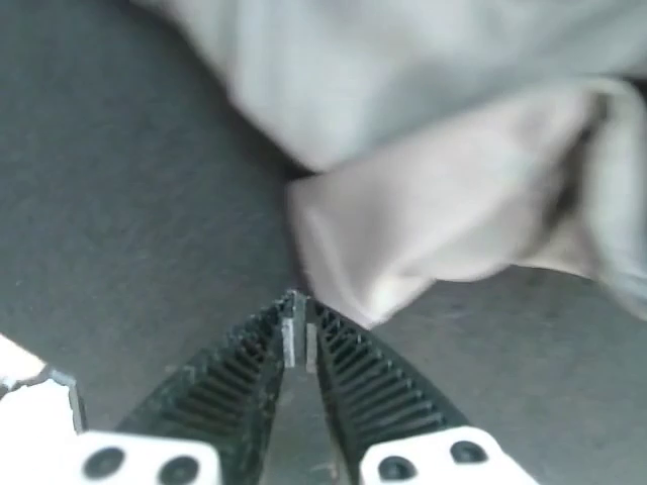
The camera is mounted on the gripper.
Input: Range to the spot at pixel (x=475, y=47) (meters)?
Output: 0.158 meters
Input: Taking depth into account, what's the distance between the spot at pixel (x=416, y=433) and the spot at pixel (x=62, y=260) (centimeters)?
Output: 17.7 centimeters
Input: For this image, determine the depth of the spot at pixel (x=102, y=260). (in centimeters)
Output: 20.1 centimeters
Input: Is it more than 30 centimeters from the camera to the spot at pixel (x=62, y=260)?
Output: no
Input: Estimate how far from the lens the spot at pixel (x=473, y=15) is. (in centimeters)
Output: 15.4 centimeters
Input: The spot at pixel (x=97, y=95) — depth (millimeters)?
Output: 170 millimeters
